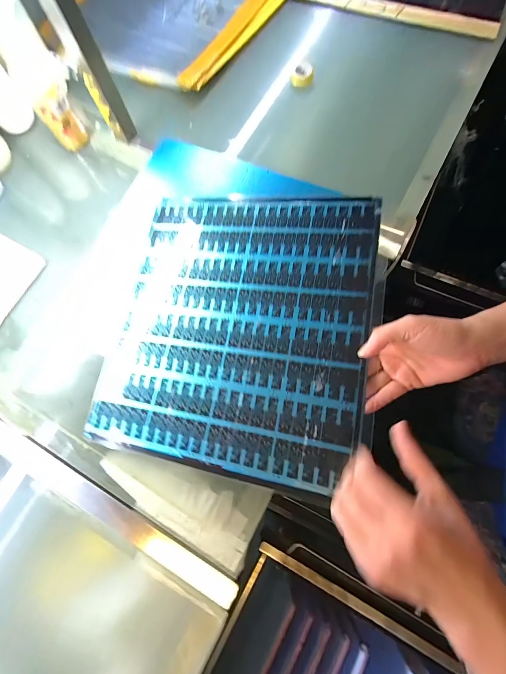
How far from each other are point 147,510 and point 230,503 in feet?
0.348

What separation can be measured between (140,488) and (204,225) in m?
0.382

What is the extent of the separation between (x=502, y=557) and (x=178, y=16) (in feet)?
3.562

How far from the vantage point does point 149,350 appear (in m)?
0.410

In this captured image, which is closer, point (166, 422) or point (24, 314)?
point (166, 422)

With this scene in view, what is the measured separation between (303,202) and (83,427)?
1.432 ft

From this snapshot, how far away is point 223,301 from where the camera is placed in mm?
406

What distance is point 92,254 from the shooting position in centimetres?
47.1

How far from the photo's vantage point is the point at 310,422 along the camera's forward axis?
13.06 inches

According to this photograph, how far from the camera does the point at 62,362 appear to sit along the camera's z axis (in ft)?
1.421

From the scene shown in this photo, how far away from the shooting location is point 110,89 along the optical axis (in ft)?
1.517

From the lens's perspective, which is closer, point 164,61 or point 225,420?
point 225,420

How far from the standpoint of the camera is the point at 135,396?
0.394 m

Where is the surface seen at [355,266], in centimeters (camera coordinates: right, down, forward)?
(13.0, -9.0, 37.4)

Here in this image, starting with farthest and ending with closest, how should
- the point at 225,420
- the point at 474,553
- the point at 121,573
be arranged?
1. the point at 121,573
2. the point at 225,420
3. the point at 474,553

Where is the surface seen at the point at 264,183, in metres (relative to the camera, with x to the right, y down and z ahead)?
(0.019, -0.260, 0.498)

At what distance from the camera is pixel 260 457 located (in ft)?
1.095

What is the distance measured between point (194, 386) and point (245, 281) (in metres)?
0.157

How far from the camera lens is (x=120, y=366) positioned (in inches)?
16.31

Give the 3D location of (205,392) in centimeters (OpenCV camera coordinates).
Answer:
(-6.0, 7.0, 37.3)

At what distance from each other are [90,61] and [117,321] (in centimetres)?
36.8

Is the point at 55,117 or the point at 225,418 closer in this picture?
the point at 225,418

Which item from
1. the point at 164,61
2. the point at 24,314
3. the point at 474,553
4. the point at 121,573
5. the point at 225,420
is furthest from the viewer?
the point at 164,61
